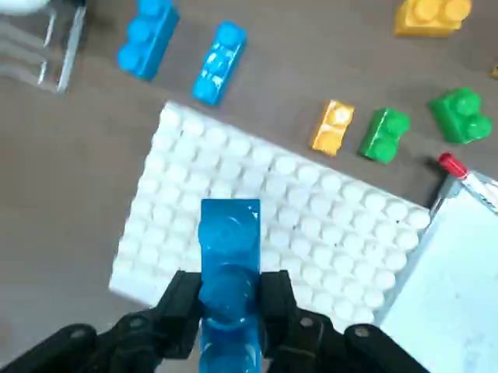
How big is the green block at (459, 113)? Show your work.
Actual size ~ 6.7 cm
Edges: (449, 91), (473, 140)
Size in the image = sqrt((473 - 449)**2 + (140 - 91)**2) = 55 px
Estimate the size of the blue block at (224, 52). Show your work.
Actual size ~ 9.3 cm
Edges: (204, 102), (236, 25)
Size in the image = sqrt((236 - 204)**2 + (102 - 25)**2) = 83 px
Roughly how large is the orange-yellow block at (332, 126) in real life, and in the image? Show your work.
Actual size ~ 6.1 cm
Edges: (322, 151), (342, 103)
Size in the image = sqrt((342 - 322)**2 + (151 - 103)**2) = 52 px
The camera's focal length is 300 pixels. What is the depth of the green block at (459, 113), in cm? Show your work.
Distance from the camera = focal length * actual size / size in the image = 300 * 6.7 / 55 = 36.5 cm
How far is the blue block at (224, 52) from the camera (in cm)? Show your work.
Distance from the camera = focal length * actual size / size in the image = 300 * 9.3 / 83 = 33.6 cm
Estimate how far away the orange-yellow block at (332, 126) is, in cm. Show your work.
Distance from the camera = focal length * actual size / size in the image = 300 * 6.1 / 52 = 35.2 cm
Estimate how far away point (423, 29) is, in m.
0.351
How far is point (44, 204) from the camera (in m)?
0.449
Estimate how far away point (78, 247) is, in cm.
46.1
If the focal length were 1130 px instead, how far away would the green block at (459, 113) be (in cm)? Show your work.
Distance from the camera = focal length * actual size / size in the image = 1130 * 6.7 / 55 = 137.7 cm
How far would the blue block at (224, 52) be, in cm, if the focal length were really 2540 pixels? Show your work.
Distance from the camera = focal length * actual size / size in the image = 2540 * 9.3 / 83 = 284.6 cm
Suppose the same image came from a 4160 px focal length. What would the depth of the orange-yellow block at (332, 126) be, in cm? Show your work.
Distance from the camera = focal length * actual size / size in the image = 4160 * 6.1 / 52 = 488.0 cm
